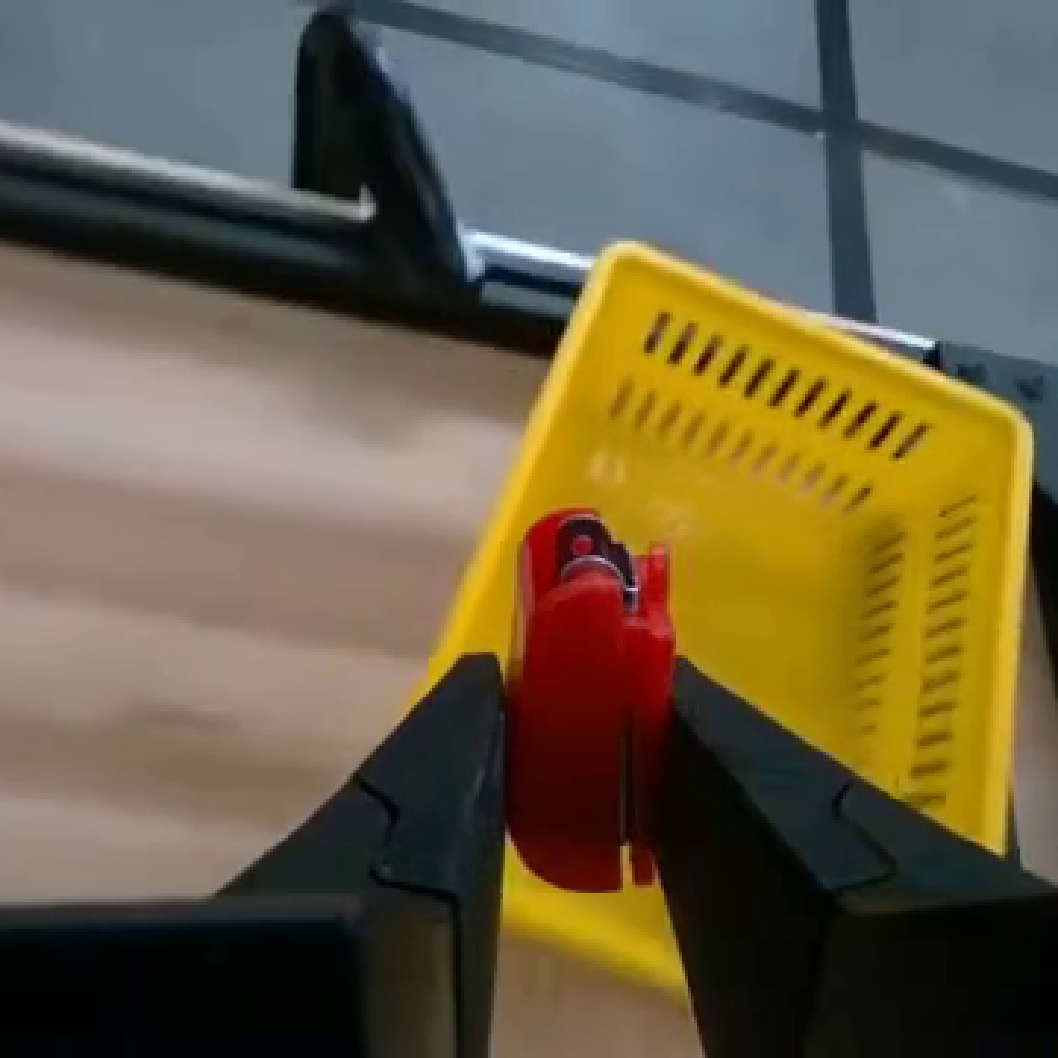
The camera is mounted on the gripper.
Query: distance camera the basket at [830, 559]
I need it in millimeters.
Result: 266mm
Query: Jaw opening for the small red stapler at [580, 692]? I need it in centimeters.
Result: 1.6cm
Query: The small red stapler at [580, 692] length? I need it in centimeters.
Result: 4.0cm
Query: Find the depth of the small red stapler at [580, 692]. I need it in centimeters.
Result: 9.3cm
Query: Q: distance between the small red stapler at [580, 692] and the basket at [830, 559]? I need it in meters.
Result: 0.193m
